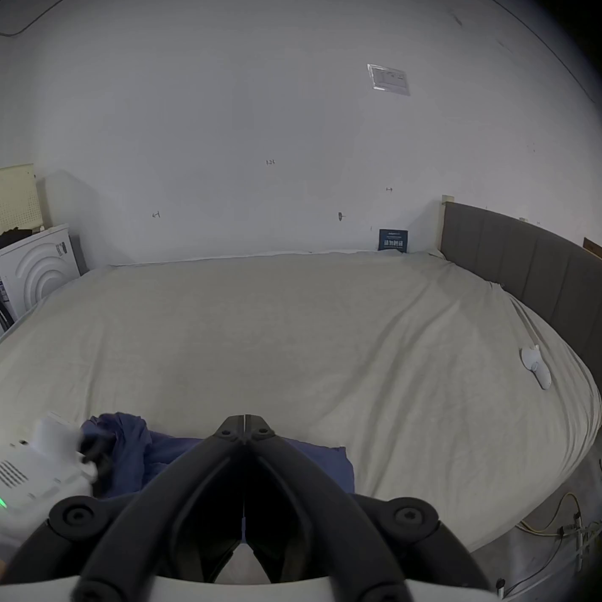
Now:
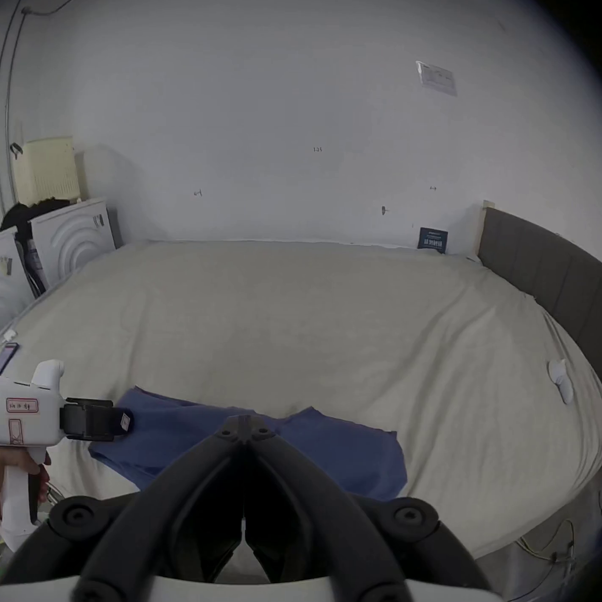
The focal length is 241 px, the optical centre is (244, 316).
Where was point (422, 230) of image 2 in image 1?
[381, 231]
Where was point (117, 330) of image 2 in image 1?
[79, 361]
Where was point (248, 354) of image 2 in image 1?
[200, 377]
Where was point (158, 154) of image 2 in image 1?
[116, 178]
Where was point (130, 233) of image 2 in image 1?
[93, 258]
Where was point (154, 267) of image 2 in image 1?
[115, 294]
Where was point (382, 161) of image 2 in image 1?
[335, 167]
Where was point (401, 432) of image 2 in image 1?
[355, 445]
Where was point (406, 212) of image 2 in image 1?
[363, 216]
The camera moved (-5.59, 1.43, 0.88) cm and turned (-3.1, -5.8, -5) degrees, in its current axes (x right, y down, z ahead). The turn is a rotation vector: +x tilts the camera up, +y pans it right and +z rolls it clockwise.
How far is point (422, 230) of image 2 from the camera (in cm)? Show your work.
Match in image 1: (381, 231)
Lens distortion: too large to triangulate
Estimated depth: about 99.1 cm
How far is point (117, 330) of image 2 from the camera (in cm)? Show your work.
Match in image 1: (79, 361)
Lens distortion: too large to triangulate
Estimated depth: about 54.7 cm
